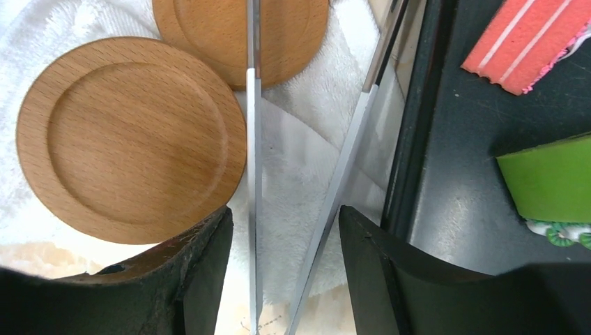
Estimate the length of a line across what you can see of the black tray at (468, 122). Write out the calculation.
Real span ≈ 7.6 cm
Edges: (398, 137), (566, 137)
Apparent span = 566 - 398 = 168 px
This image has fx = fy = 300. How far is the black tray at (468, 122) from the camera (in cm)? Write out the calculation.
Depth = focal length * real span / apparent span = 300 * 7.6 / 168 = 13.6 cm
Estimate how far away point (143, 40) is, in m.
0.128
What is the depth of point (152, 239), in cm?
13.2
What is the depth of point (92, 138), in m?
0.127
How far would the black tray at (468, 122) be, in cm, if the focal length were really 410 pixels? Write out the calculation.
Depth = focal length * real span / apparent span = 410 * 7.6 / 168 = 18.5 cm
